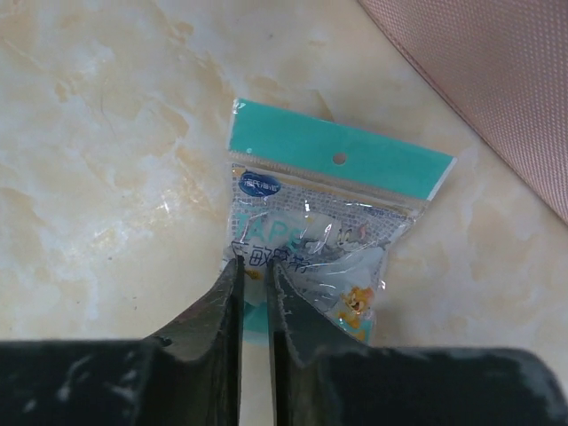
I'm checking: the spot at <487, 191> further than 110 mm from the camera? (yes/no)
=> yes
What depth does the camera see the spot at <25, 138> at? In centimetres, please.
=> 14.4
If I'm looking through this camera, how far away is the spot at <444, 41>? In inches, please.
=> 5.0
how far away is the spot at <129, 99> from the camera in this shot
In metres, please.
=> 0.147
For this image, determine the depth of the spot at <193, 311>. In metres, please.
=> 0.092
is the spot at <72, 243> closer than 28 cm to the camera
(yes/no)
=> yes
